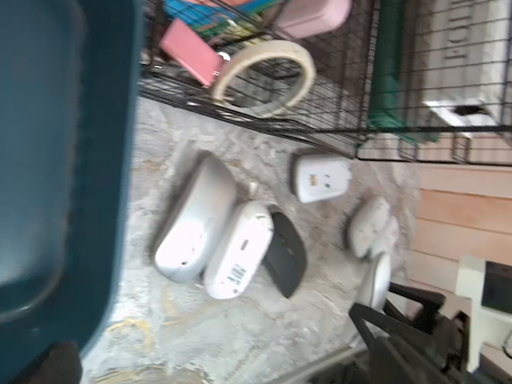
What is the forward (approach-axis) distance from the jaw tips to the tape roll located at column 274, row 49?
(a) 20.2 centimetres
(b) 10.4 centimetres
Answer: (a) 20.2 centimetres
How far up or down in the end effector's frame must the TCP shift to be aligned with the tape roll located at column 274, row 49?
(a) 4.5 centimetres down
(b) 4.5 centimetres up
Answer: (b) 4.5 centimetres up
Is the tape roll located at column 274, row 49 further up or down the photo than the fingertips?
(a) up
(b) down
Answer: (a) up
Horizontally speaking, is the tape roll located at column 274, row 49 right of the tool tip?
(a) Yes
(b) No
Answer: (a) Yes
